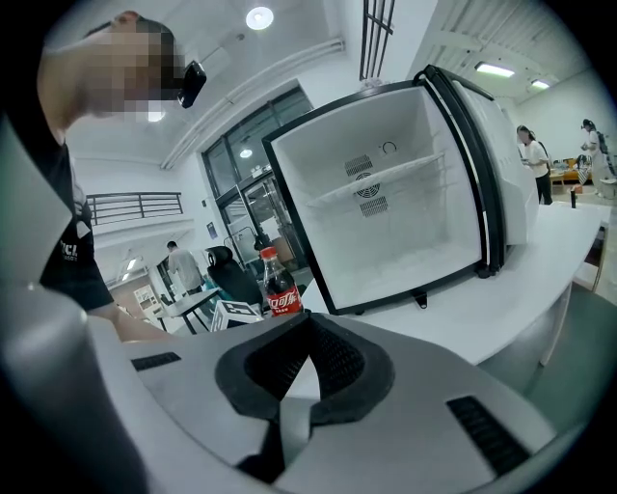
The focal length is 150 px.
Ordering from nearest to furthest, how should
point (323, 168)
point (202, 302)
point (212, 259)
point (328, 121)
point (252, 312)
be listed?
point (252, 312)
point (328, 121)
point (323, 168)
point (212, 259)
point (202, 302)

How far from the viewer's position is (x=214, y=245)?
12.502 feet

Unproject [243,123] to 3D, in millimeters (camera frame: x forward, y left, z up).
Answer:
(3304, 1902, 3358)

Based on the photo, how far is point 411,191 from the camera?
411 millimetres

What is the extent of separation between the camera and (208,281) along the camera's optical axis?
10.229 ft

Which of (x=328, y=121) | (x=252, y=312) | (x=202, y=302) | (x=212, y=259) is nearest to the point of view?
(x=252, y=312)

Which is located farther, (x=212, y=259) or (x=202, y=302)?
(x=202, y=302)

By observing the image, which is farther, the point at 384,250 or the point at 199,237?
the point at 199,237

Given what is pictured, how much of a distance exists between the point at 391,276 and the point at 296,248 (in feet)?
11.034

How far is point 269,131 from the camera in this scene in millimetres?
3227

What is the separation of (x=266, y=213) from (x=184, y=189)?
118.06 inches

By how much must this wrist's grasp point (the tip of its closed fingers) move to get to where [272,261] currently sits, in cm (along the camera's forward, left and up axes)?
(16.9, 6.6, 1.3)

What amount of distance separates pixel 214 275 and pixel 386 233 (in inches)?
42.67

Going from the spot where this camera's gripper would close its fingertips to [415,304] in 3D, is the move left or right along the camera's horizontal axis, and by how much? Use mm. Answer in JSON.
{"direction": "right", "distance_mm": 255}

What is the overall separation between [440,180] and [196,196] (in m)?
5.161

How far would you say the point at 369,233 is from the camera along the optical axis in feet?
1.563

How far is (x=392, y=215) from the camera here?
44.6 centimetres

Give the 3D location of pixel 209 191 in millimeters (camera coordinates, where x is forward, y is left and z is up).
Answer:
(3679, 2941, 1459)

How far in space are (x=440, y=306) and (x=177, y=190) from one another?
6082 millimetres

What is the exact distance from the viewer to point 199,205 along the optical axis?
144.59 inches

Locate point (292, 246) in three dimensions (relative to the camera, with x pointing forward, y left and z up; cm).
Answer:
(366.7, 43.7, -13.4)

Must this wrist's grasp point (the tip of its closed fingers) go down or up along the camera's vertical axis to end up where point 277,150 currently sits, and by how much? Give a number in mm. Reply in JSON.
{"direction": "up", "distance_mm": 258}

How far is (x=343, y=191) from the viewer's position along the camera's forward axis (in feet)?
1.108

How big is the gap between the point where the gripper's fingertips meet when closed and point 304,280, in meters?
2.931

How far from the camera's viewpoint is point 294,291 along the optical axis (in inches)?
10.76

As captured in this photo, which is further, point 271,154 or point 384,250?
point 384,250

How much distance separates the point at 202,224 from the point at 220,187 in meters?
1.212
